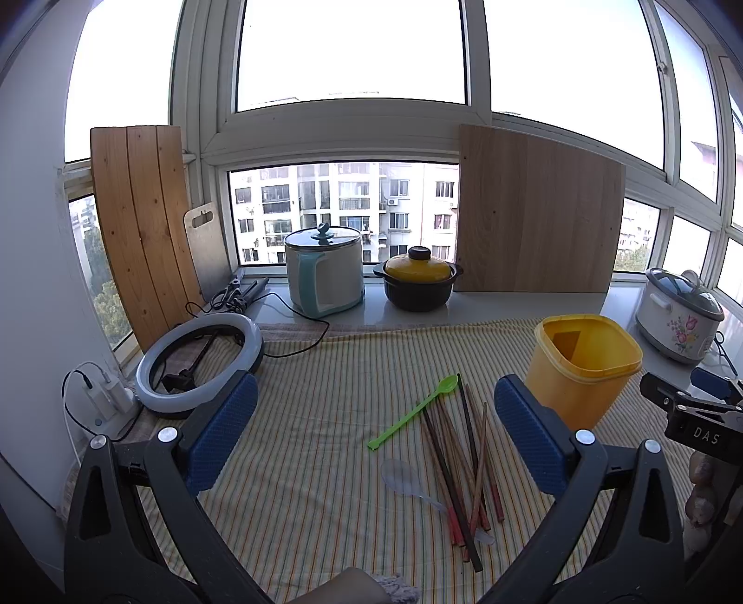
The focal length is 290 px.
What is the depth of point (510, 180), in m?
0.579
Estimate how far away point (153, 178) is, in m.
0.401
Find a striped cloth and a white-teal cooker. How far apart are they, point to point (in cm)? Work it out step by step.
Striped cloth: pixel (316, 409), depth: about 36.3 cm
White-teal cooker: pixel (325, 270), depth: about 53.1 cm
Gap in the image plane: about 20.3 cm
Depth gap = 53.1 - 36.3 = 16.8 cm
Straight-line distance = sqrt(gap in the image plane^2 + depth gap^2) = sqrt(20.3^2 + 16.8^2) = 26.4 cm
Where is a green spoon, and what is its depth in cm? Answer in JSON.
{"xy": [413, 411], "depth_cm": 35.4}
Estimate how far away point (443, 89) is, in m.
0.547
